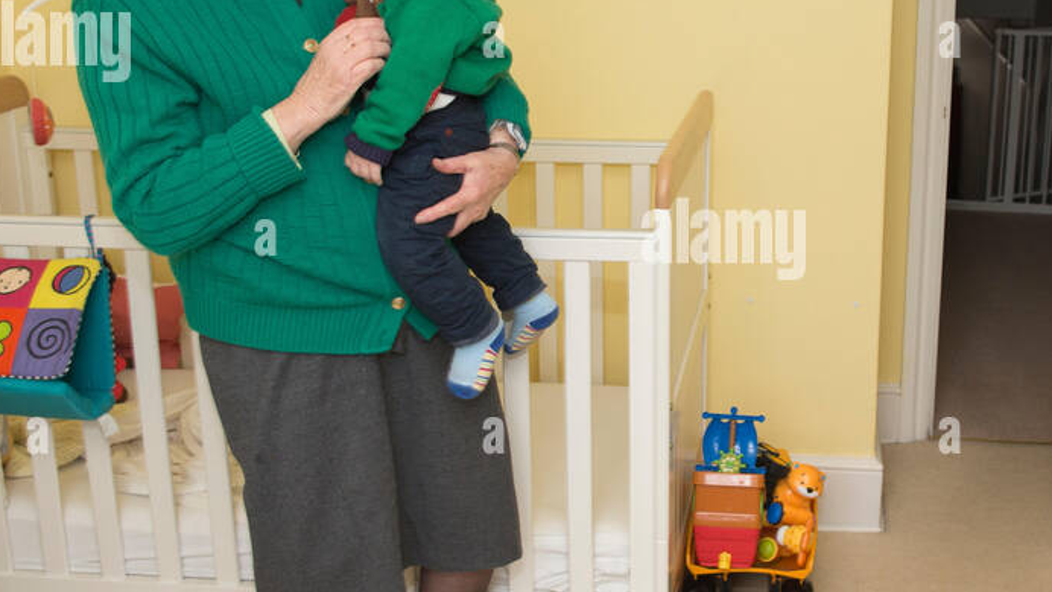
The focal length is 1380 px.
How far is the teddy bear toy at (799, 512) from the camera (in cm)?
250.6
